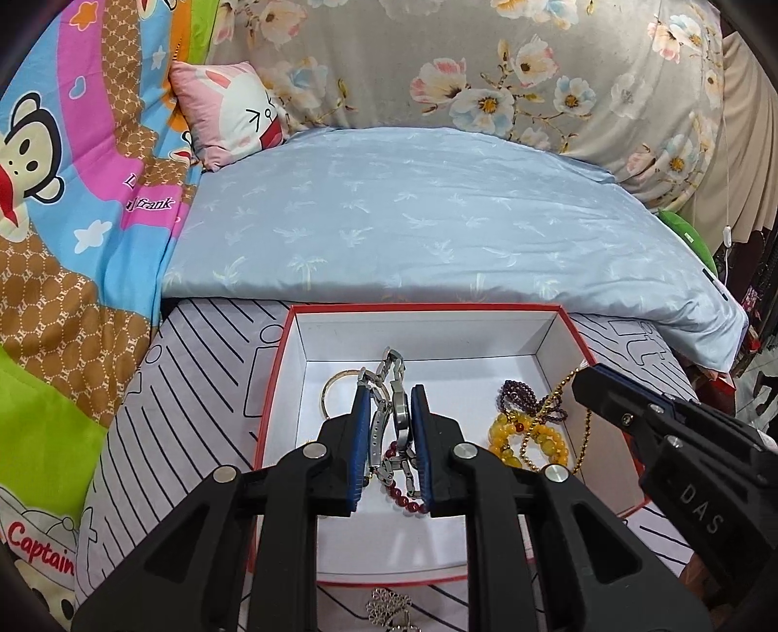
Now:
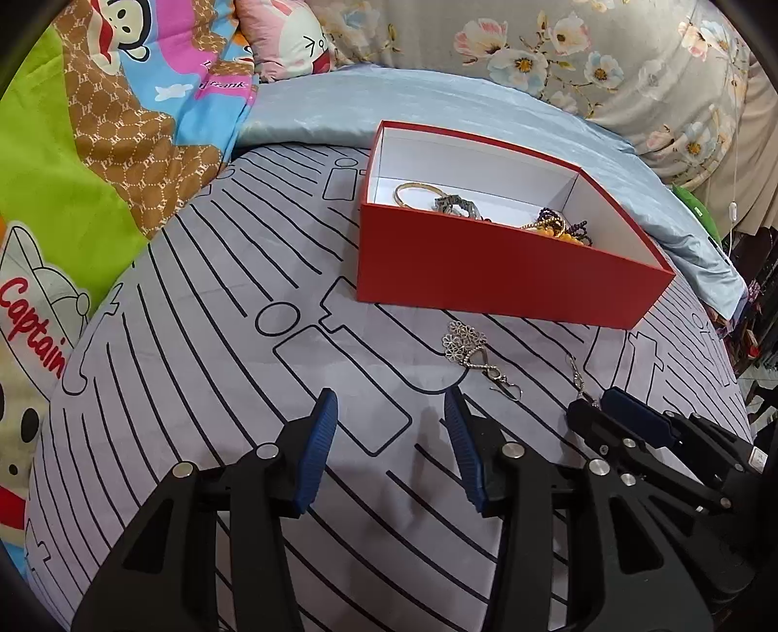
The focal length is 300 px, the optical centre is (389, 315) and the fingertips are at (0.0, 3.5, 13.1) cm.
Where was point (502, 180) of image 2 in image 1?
[456, 340]
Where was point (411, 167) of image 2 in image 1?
[341, 345]
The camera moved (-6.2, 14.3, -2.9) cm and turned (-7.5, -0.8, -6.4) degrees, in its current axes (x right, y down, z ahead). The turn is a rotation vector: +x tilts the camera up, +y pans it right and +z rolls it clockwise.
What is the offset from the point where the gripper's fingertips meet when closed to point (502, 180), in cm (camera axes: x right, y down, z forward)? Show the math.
Same point in image 1: (456, 340)
Lens distortion: too large to triangulate
Depth by eye ≈ 28.3 cm
Right of the camera ≈ 12.2 cm
Down from the camera ≈ -14.5 cm
Offset = (right, down, depth) - fingertips = (12.2, -14.5, 28.3) - (0.0, 3.5, 13.1) = (12.2, -18.0, 15.2) cm
Is that point where the fingertips would close? no
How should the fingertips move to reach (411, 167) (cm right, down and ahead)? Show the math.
Same point in image 1: (341, 345)
Lens distortion: too large to triangulate
Depth by eye ≈ 28.0 cm
Right of the camera ≈ 2.3 cm
Down from the camera ≈ -15.2 cm
Offset = (right, down, depth) - fingertips = (2.3, -15.2, 28.0) - (0.0, 3.5, 13.1) = (2.3, -18.7, 14.9) cm
Is that point where the fingertips would close? no
